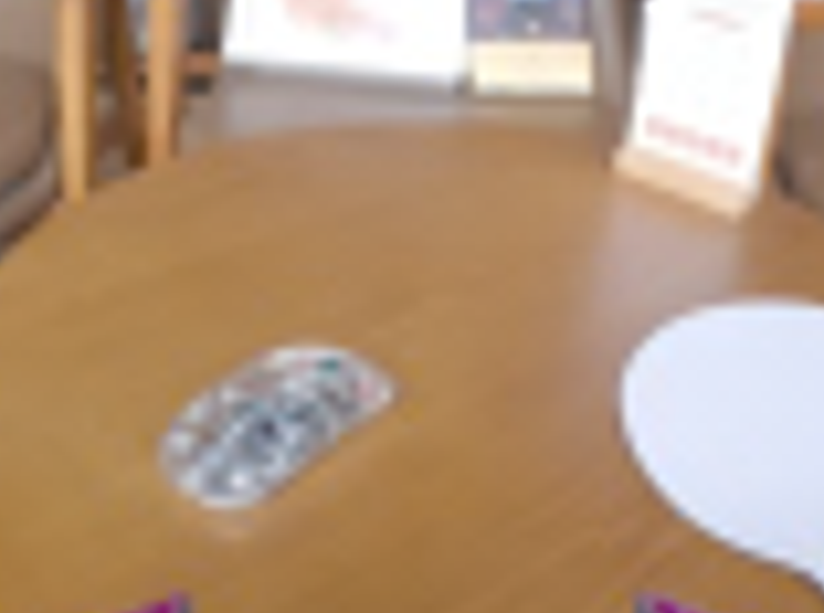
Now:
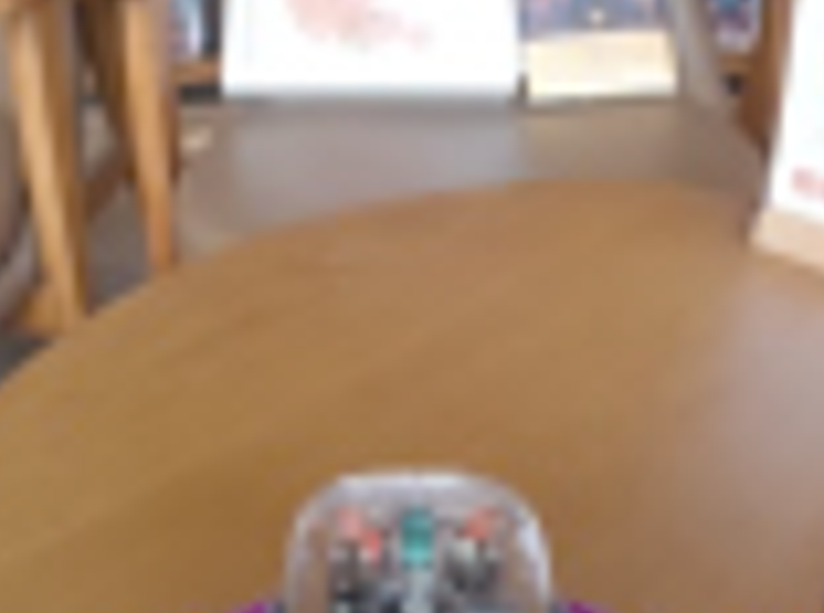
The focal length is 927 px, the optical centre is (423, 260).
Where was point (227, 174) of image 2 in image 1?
[220, 120]
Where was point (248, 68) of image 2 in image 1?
[245, 43]
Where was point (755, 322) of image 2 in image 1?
[605, 212]
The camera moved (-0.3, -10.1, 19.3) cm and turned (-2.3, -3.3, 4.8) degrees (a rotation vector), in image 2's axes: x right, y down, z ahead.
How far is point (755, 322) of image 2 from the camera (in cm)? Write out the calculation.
Match in image 1: (605, 212)
Lens distortion: too large to triangulate
Depth by eye: about 43.3 cm
